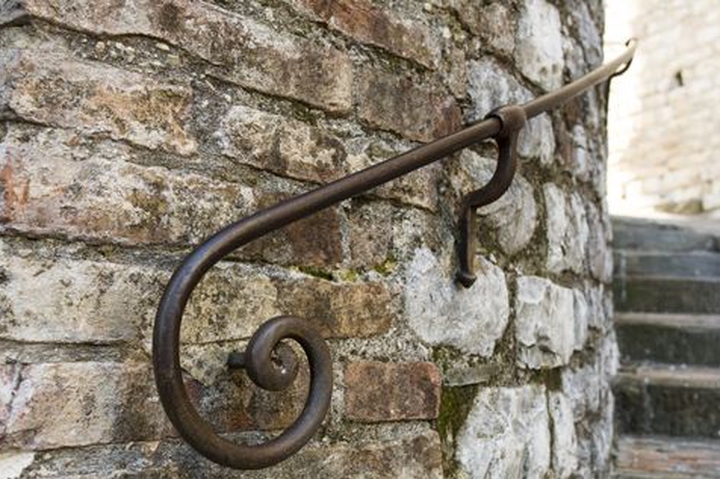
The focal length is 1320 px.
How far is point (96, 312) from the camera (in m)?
1.613
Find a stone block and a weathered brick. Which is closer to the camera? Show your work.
Stone block: pixel (505, 443), depth: about 215.7 cm
Weathered brick: pixel (280, 145), depth: about 179.7 cm
Depths: 179.7 < 215.7
Answer: weathered brick
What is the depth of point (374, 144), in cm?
192.8
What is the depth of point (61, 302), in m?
1.591
